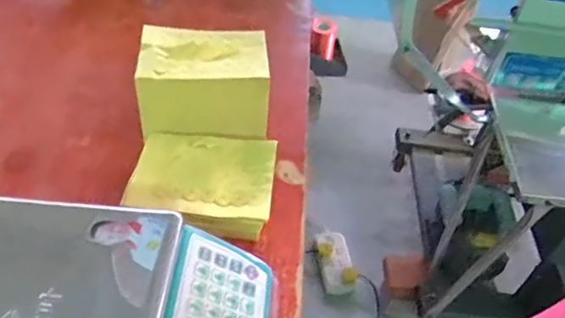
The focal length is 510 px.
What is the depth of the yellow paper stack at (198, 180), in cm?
60.8
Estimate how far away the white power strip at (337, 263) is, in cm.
159.1
